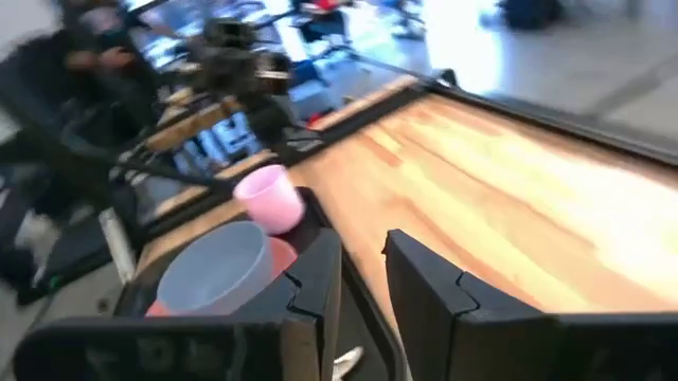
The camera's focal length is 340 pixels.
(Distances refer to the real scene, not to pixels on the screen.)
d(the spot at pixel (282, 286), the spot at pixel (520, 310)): 44 mm
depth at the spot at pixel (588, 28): 2840 mm
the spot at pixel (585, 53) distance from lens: 2535 mm
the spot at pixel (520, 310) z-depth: 59 mm
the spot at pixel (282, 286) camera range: 70 mm
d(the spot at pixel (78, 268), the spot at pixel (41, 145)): 277 mm
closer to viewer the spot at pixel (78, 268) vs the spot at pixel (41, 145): the spot at pixel (41, 145)
